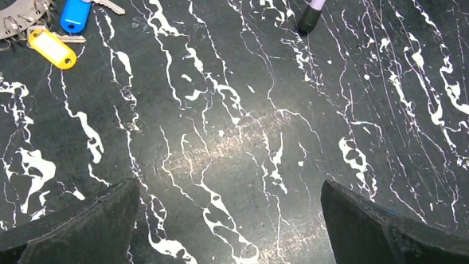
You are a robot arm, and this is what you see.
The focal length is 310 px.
How far should you strafe to line up with the tiny blue-headed key near (76, 13)? Tell me briefly.
For the tiny blue-headed key near (76, 13): 15.7 centimeters left.

Is the gripper going to be short of the tiny blue-headed key near (76, 13) even after moving 30 centimeters in the direction it points? True or false?
false

Horizontal alignment with the yellow key near (42, 41) requires moving which way, left or right? Tell me briefly.
Hmm, left.

How far does the hand need to go straight ahead to be even with the yellow key near (42, 41)? Answer in a sentence.
That'd be 19.0 centimeters.

